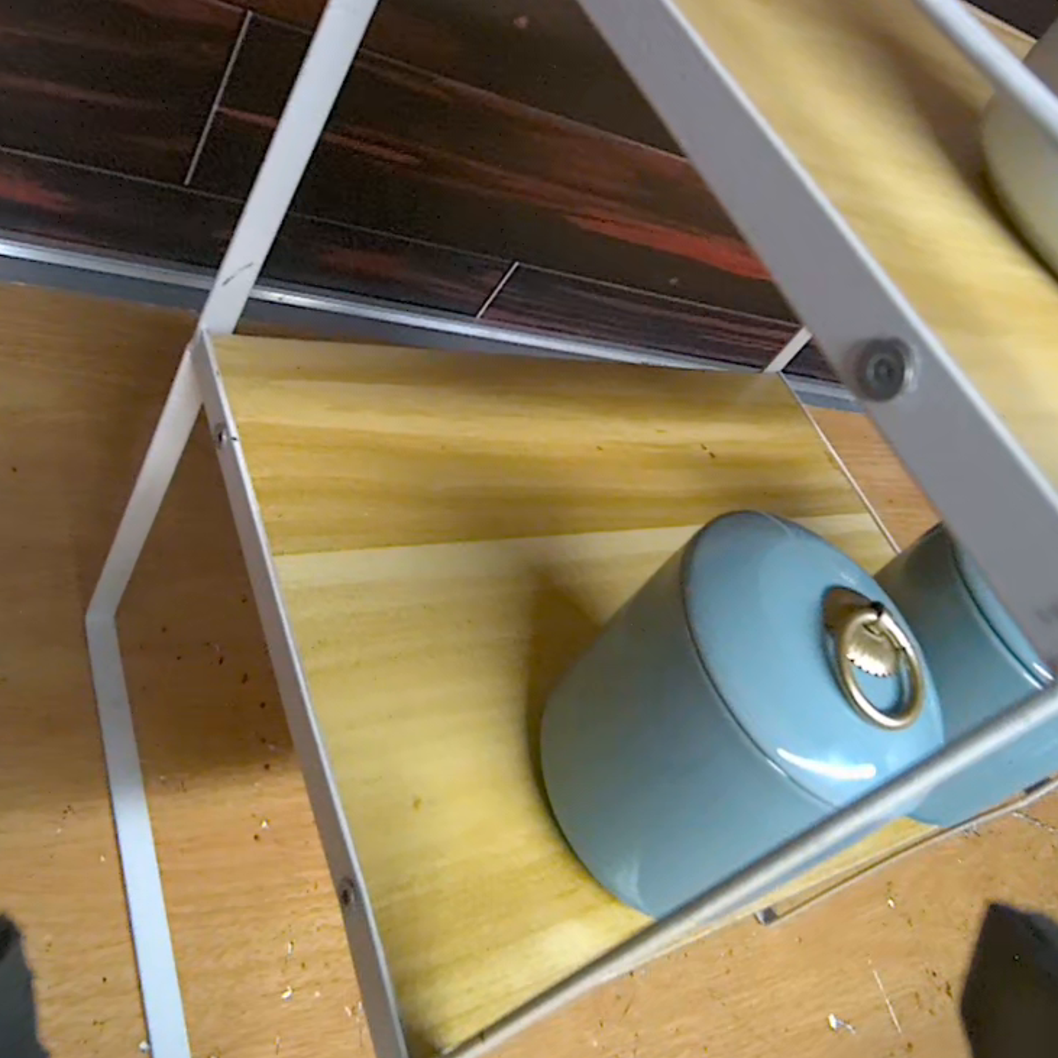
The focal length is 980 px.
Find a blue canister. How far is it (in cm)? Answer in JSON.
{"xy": [740, 704], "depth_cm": 20.8}
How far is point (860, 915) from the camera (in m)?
0.511
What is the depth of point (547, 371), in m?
0.387
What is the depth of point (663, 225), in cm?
65.7
